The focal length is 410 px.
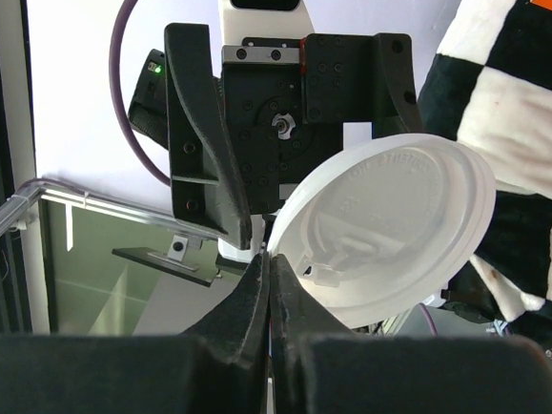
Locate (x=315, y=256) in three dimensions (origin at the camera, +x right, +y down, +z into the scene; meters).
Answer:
(0.016, 0.020, 0.171)

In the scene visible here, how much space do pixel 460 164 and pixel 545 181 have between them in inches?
17.01

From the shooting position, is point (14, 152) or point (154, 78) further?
point (14, 152)

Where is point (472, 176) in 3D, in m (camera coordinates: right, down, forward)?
(0.075, -0.012, 0.158)

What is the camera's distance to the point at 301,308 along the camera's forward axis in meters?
0.090

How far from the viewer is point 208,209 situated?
0.673 ft

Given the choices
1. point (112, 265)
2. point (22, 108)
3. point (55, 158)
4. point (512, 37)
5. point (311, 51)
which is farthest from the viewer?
point (112, 265)

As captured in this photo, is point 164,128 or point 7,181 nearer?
point 164,128

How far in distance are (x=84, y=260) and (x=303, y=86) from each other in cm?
323.9

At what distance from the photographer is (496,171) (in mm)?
519

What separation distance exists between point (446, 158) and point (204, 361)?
0.144 metres

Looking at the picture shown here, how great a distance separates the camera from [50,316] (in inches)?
132.11

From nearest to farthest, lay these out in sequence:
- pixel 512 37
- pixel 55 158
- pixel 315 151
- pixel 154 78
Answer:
pixel 315 151 → pixel 154 78 → pixel 512 37 → pixel 55 158

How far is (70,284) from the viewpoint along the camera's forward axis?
3199 mm

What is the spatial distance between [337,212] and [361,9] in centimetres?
61.4

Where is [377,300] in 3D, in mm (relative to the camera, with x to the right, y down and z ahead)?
(45, 42, 184)

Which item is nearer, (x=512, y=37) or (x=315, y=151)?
(x=315, y=151)

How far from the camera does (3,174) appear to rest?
2280 millimetres

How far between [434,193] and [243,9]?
15.5cm

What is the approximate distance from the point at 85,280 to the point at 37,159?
8.509 feet

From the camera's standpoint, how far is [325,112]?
0.787 ft

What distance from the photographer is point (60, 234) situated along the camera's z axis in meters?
3.000

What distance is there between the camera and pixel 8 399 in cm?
3.0
